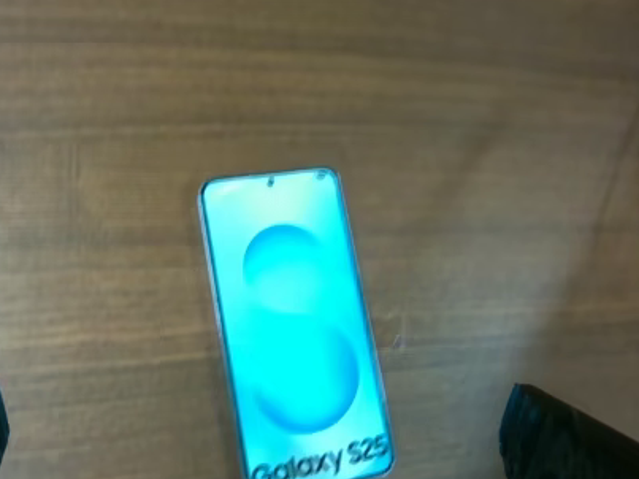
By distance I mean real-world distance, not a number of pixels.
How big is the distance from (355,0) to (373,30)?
0.02m

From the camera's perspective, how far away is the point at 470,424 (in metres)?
0.27

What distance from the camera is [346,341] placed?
0.24 m

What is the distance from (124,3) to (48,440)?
0.21 meters

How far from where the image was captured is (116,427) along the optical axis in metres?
0.21

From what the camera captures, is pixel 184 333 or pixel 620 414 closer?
pixel 184 333

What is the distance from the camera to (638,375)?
0.31 meters

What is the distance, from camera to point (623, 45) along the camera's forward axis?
36.2cm

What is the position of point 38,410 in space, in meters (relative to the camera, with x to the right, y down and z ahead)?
(-0.116, 0.071, 0.202)

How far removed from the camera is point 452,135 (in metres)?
0.30

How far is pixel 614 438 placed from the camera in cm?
7.7

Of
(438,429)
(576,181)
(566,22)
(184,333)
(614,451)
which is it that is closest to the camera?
(614,451)

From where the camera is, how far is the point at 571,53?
344 millimetres

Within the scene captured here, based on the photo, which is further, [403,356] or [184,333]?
[403,356]

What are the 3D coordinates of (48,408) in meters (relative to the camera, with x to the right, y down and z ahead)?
(-0.113, 0.070, 0.203)

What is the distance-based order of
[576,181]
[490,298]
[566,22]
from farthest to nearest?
[566,22]
[576,181]
[490,298]

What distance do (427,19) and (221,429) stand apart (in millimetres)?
254

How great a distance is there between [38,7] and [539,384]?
320 millimetres

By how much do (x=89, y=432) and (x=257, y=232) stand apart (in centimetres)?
11.3

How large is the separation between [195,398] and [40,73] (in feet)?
0.55

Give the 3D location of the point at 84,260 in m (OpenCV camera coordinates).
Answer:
(-0.104, 0.010, 0.219)

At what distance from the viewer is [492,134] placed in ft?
1.01

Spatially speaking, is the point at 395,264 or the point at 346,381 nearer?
the point at 346,381
